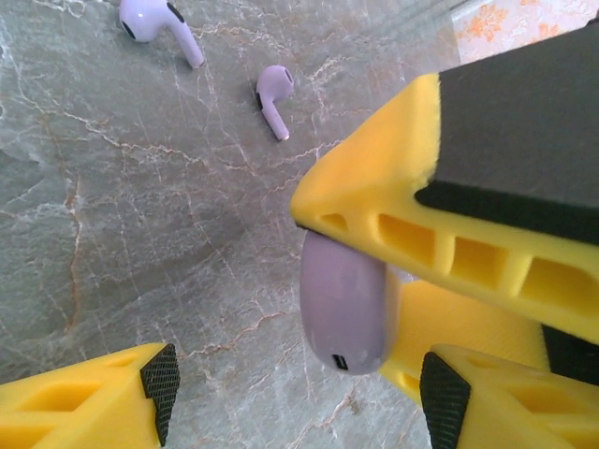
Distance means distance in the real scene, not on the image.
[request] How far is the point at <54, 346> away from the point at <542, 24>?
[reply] 63.6 cm
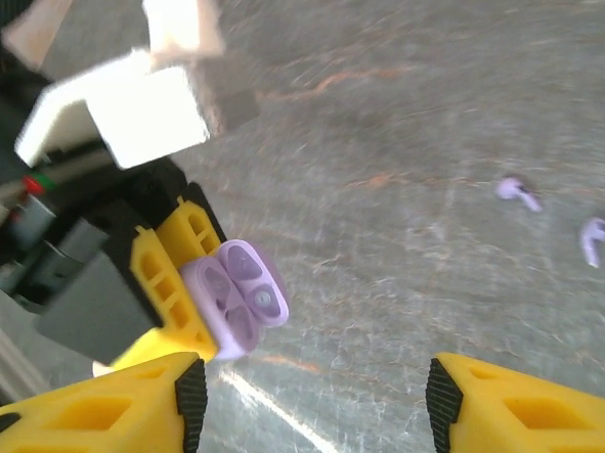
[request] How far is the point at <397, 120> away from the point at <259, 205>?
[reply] 15.0 cm
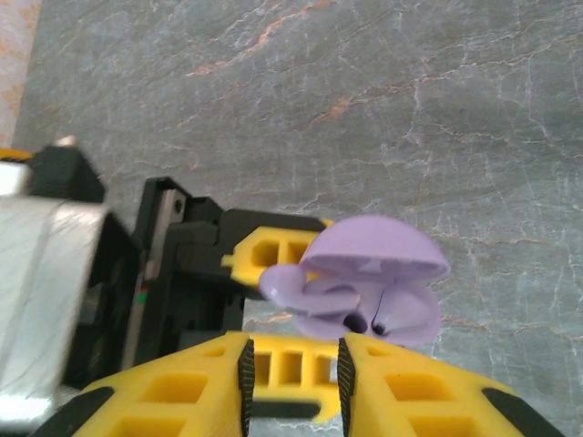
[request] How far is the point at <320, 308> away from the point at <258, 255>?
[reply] 3.1 cm
